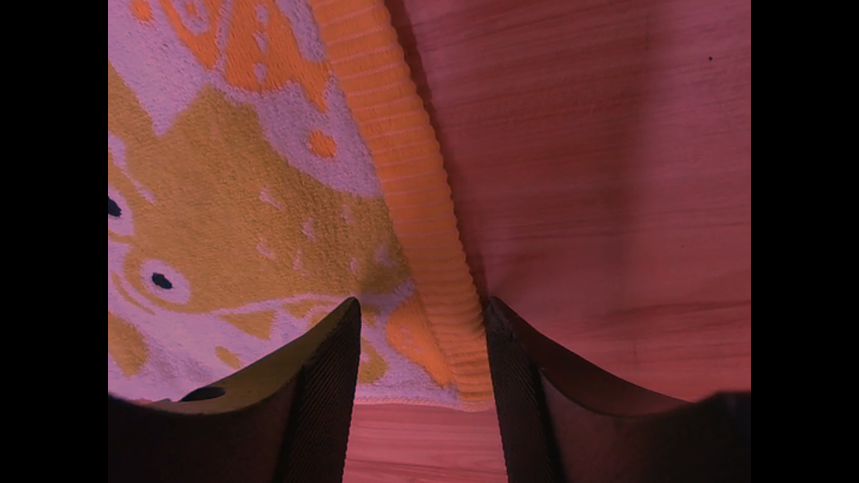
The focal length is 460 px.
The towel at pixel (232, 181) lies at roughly 140 mm from the camera.
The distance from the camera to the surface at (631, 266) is 126 mm.
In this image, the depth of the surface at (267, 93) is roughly 120 mm.
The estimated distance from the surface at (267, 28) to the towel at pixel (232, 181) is 49 mm.
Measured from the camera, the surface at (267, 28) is 112 mm away.
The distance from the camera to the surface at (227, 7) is 111 mm.
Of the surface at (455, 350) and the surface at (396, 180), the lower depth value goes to the surface at (396, 180).
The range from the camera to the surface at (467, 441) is 195 mm.
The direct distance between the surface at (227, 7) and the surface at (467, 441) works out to 179 mm.
